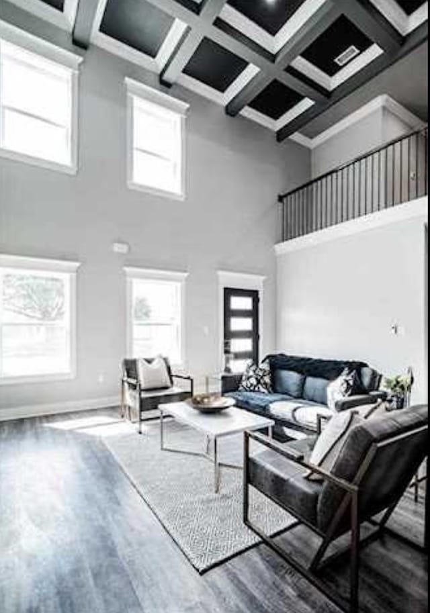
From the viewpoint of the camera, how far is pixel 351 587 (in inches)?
65.1

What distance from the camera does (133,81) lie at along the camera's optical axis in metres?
5.98

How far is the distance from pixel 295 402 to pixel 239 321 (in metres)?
3.08

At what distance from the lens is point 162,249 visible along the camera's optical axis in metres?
6.29

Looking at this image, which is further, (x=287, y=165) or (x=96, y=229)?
(x=287, y=165)

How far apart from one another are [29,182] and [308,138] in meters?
6.40

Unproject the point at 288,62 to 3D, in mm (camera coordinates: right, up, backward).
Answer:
(1211, 4016, -5773)

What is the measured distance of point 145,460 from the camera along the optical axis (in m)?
3.48

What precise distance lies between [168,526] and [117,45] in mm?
6889

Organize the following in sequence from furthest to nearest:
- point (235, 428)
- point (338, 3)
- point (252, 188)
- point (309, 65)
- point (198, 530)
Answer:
point (252, 188) → point (309, 65) → point (338, 3) → point (235, 428) → point (198, 530)

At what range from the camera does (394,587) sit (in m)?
1.84

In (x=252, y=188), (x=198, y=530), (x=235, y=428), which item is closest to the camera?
(x=198, y=530)

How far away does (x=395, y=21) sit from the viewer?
5.30 metres

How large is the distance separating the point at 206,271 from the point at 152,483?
14.5 ft

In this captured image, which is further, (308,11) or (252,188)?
(252,188)

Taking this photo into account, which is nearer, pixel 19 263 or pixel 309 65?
pixel 19 263

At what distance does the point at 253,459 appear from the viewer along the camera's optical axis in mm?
2396

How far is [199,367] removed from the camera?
666cm

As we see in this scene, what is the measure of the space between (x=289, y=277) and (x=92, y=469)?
5.49 meters

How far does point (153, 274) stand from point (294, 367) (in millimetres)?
2845

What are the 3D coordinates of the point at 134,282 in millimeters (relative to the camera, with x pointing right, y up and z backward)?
(-1377, 415, -6016)

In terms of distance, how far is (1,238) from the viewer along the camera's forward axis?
4824 millimetres

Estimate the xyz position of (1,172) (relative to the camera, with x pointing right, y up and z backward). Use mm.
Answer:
(-2959, 1854, -4863)
